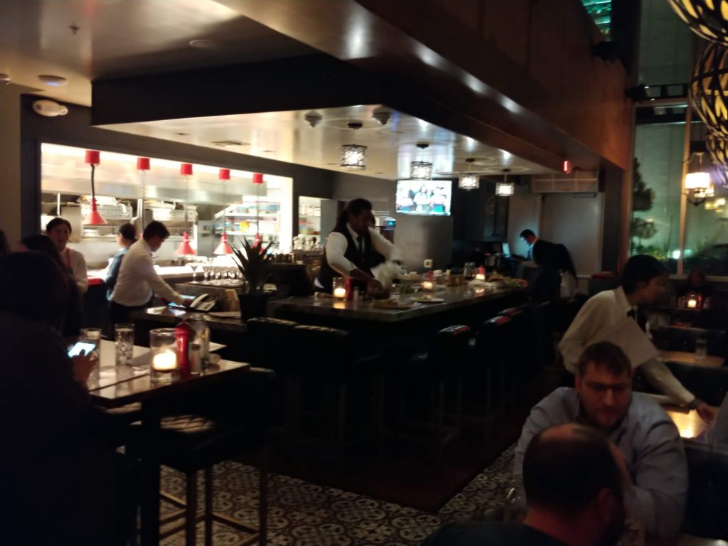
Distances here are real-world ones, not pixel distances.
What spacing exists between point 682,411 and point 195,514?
2.39 meters

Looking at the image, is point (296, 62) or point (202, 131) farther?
point (202, 131)

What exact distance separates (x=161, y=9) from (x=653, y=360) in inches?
135

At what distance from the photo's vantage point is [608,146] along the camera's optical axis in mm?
8469

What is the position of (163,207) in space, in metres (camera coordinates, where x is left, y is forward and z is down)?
(3.24, 9.77, -1.06)

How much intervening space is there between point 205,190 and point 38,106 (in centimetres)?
389

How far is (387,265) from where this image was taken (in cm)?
613

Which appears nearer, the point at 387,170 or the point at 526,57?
the point at 526,57

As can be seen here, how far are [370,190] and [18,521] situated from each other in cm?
1081

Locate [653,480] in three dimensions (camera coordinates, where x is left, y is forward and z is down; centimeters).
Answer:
(-96, 202, 69)

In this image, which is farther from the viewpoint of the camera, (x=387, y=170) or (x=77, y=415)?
(x=387, y=170)

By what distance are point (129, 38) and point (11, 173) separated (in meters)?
3.16

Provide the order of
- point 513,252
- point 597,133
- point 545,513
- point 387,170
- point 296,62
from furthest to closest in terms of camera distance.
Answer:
1. point 513,252
2. point 387,170
3. point 597,133
4. point 296,62
5. point 545,513

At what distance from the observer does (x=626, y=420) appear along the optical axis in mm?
2158

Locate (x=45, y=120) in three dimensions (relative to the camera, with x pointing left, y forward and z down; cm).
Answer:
(364, 693, -174)

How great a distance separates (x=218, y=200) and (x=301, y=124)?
567cm

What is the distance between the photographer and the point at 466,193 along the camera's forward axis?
38.1 feet

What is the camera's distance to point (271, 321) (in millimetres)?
4156

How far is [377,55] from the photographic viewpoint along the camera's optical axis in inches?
152

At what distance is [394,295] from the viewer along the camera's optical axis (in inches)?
218

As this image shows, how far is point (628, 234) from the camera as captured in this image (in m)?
10.2

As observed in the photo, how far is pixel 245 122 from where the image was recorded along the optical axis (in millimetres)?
5316

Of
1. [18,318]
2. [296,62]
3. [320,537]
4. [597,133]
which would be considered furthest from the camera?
[597,133]
